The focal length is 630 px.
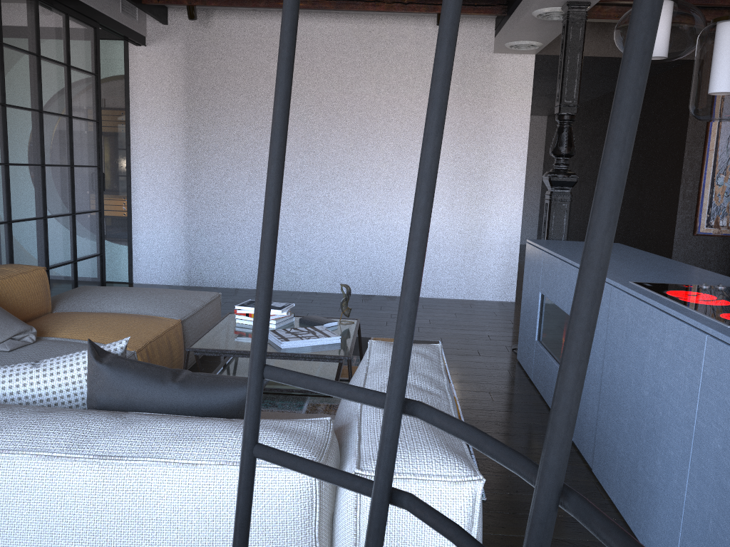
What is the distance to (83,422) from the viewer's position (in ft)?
4.59

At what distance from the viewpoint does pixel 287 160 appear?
6307mm

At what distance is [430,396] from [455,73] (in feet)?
16.5

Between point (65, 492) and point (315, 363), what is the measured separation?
7.15ft

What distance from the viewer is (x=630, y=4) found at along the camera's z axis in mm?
5313

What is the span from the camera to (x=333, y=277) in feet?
21.2

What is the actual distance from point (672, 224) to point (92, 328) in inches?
217

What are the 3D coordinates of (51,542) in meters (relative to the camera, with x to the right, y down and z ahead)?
(-0.63, 0.54, 1.28)

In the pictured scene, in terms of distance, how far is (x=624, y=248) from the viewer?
3874 mm

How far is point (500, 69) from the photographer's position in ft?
19.9

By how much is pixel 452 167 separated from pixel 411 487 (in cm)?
528

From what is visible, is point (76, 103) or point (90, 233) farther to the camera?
point (90, 233)

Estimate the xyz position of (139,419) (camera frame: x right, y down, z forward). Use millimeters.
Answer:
(-512, 323, 1434)

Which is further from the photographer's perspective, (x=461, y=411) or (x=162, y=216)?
(x=162, y=216)

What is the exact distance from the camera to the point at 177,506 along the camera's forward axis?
4.18ft

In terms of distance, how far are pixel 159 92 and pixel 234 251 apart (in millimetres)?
1729

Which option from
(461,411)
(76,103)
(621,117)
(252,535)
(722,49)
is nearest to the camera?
(621,117)

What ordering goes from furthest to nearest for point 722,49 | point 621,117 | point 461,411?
point 461,411
point 722,49
point 621,117

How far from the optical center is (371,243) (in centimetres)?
640

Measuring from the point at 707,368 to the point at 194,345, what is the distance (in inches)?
82.6

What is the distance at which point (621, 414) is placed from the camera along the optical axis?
240cm

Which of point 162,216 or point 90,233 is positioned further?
point 162,216

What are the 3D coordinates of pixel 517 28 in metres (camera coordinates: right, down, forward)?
(1.21, -1.98, 5.01)
